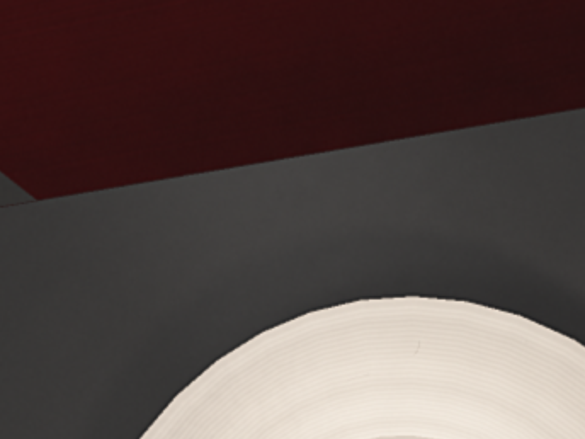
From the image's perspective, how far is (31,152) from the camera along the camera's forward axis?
88.3 centimetres

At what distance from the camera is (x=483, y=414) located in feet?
0.79

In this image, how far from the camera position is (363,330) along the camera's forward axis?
258mm

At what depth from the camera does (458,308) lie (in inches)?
9.82

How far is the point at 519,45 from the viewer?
734 mm

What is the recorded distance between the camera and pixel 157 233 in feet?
1.05

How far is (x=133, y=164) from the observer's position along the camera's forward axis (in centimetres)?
91.3

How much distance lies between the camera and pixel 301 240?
0.984 ft
